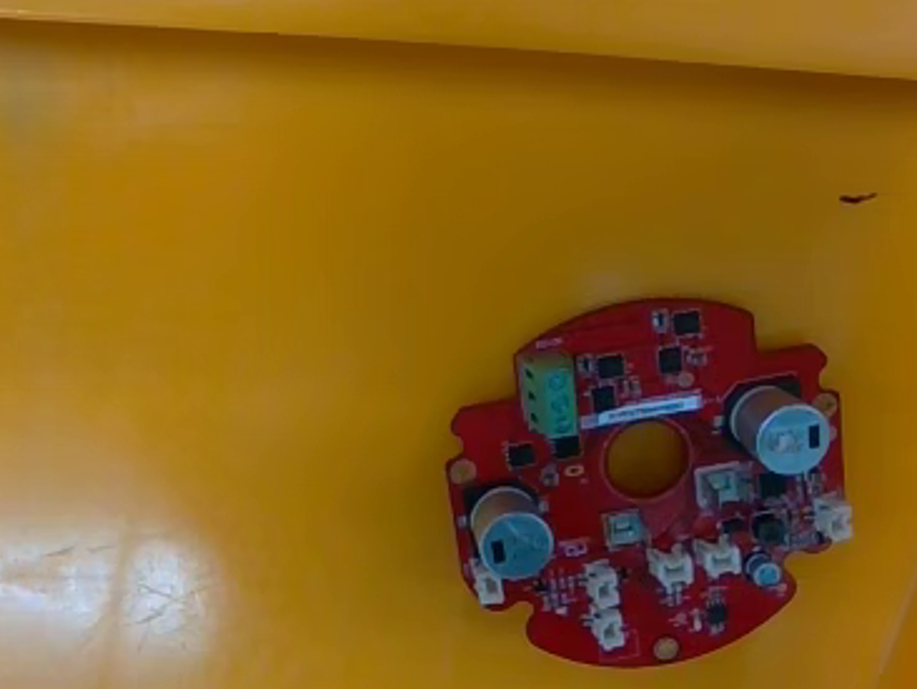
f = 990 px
### Quick check: width of the spare board, in centimetres?
Approximately 9.0 cm.

### In this picture, how far from the camera is the spare board, in centimetres?
Depth: 23.2 cm.

